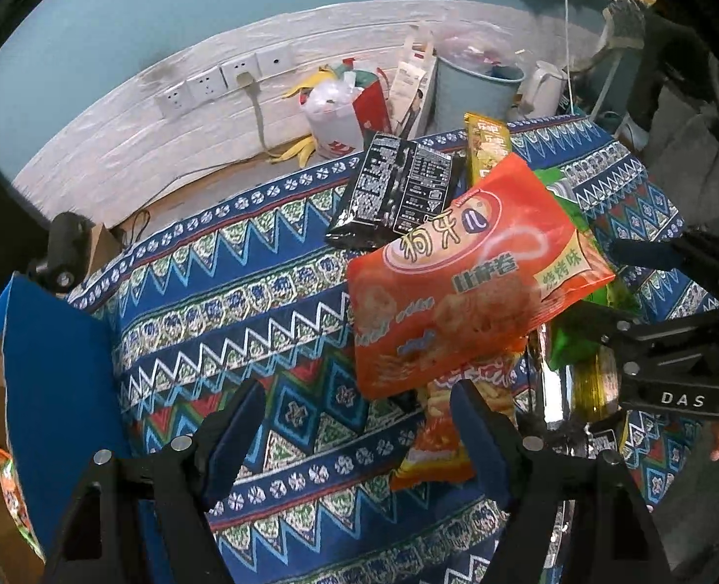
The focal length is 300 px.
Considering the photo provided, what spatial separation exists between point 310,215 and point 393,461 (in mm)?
184

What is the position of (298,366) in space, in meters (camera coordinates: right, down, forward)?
(-0.039, 0.048, 0.186)

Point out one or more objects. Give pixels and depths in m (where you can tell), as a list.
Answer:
- black packet (397,192): 0.207 m
- big orange-red bag (466,284): 0.143 m
- patterned cloth (260,304): 0.200 m
- white kettle (544,88): 0.658 m
- blue-sided cardboard box (50,364)
- grey garment (687,157)

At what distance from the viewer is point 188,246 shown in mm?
207

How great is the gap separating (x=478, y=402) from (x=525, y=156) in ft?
0.88

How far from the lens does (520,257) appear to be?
0.13 m

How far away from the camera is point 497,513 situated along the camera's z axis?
0.14 meters

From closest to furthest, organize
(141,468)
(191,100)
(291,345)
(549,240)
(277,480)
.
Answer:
1. (141,468)
2. (549,240)
3. (277,480)
4. (291,345)
5. (191,100)

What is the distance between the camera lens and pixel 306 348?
19.1 cm

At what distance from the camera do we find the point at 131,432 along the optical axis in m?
0.15

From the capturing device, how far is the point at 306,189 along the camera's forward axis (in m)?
0.23

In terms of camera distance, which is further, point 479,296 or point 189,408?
point 189,408

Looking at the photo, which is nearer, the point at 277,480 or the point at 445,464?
the point at 445,464

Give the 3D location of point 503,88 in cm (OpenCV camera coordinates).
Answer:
(33.7, -48.0, 52.7)

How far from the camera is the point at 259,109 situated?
24.93 inches

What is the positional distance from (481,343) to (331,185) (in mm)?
164

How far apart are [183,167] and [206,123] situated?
5.85 inches

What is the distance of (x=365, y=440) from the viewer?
0.17 meters
